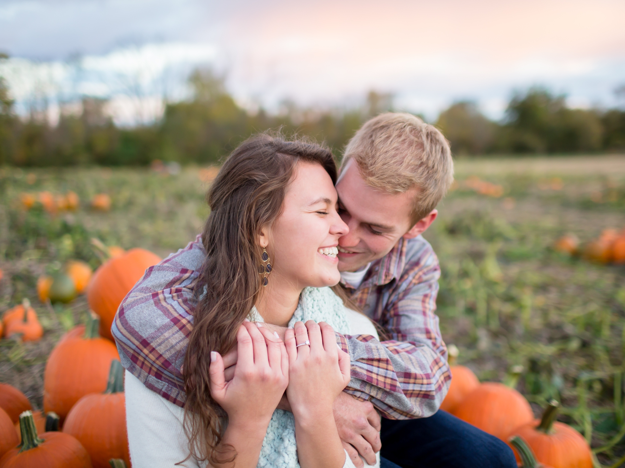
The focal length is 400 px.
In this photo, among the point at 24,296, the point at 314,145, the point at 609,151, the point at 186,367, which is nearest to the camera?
the point at 186,367

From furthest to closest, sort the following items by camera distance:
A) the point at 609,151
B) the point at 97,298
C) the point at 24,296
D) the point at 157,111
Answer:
the point at 157,111, the point at 609,151, the point at 24,296, the point at 97,298

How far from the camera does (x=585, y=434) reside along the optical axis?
241 centimetres

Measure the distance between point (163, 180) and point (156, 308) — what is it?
32.5 ft

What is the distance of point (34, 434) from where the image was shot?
1548 mm

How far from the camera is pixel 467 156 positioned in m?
25.6

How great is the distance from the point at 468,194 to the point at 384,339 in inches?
379

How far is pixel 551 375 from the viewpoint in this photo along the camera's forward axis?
2976 millimetres

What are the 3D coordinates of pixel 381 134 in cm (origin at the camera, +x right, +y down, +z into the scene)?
(31, -46, 184)

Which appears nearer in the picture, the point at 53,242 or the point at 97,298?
the point at 97,298

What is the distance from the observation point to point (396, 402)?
154 cm

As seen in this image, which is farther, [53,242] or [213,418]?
[53,242]

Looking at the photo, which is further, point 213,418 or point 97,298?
point 97,298

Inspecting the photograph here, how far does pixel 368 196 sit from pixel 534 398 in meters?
2.10

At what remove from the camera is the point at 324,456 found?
132 centimetres

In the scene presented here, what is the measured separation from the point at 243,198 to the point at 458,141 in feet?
102

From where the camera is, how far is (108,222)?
572 centimetres

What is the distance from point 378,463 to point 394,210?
1043 millimetres

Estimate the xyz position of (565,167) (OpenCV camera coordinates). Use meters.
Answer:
(9.54, -2.51, 15.15)

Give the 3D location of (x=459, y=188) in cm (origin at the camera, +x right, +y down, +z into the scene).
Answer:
(414, -127, 1125)

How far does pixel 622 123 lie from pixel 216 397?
24150 mm

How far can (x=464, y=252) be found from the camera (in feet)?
17.8

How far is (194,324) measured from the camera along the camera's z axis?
133 cm
